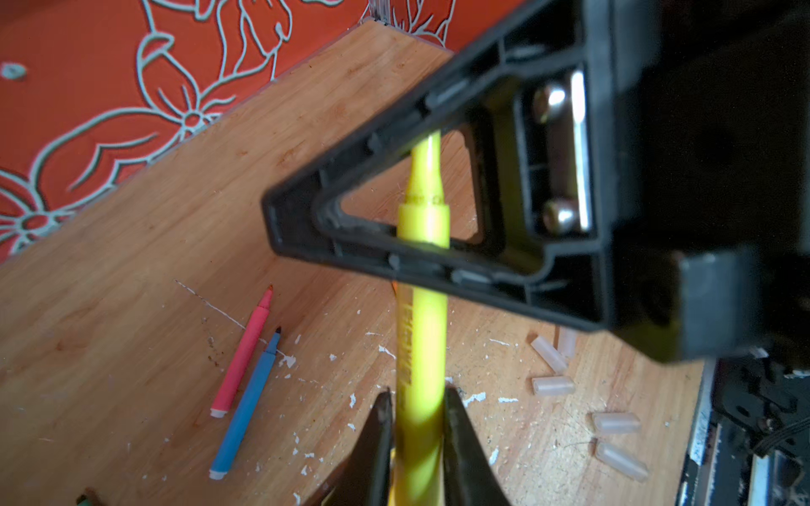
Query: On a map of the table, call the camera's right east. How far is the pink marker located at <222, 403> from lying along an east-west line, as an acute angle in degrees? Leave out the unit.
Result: 79
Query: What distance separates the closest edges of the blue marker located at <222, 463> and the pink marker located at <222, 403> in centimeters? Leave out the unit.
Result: 1.0
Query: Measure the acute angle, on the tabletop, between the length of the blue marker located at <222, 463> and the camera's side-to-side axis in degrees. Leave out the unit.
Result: 77
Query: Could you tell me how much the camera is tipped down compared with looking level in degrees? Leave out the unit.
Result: 63
